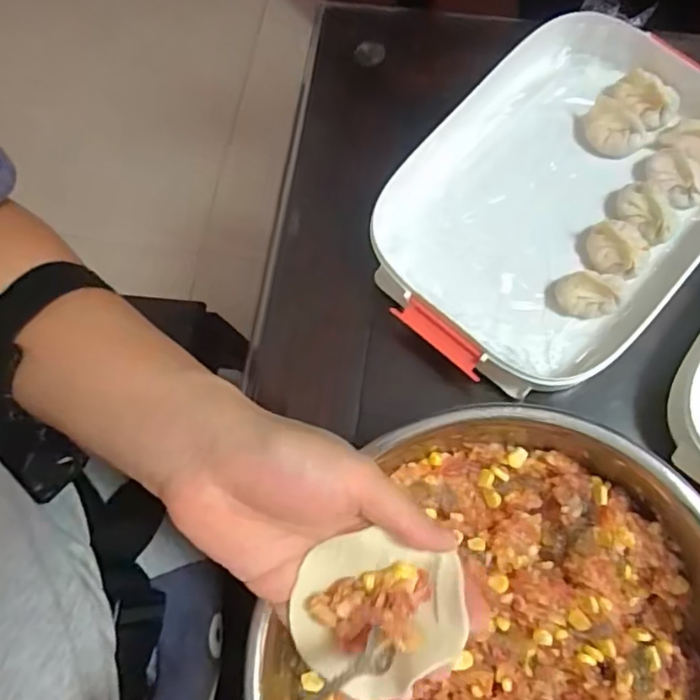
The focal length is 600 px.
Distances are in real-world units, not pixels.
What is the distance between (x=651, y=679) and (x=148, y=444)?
0.309 meters

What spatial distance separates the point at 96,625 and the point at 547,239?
392mm

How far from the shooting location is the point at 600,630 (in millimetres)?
339

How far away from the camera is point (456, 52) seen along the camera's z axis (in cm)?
54.3

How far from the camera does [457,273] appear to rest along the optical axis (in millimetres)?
463

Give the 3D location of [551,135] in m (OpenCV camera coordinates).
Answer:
(0.172, -0.182, 0.492)

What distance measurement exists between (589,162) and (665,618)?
35.6 cm

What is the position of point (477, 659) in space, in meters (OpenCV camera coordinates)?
(0.079, 0.191, 0.355)

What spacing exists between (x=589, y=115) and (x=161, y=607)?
45.9cm

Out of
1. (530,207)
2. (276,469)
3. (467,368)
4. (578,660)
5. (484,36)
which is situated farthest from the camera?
(484,36)

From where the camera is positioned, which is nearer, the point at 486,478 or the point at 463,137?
the point at 486,478

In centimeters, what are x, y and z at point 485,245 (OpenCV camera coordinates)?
(11.0, -8.4, 47.1)

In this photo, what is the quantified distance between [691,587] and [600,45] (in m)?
0.431

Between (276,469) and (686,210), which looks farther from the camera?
(686,210)

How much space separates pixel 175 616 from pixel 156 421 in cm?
15.8

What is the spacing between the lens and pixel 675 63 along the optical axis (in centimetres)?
45.6

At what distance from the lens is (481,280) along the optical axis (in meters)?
0.460

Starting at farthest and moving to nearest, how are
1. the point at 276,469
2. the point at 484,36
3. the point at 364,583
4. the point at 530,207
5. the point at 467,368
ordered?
the point at 484,36 > the point at 530,207 > the point at 467,368 > the point at 364,583 > the point at 276,469

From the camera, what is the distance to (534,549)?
0.364m

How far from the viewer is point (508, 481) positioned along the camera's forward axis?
1.260ft

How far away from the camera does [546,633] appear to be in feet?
1.143

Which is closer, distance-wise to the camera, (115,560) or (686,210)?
(115,560)

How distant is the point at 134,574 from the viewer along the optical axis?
0.358 meters
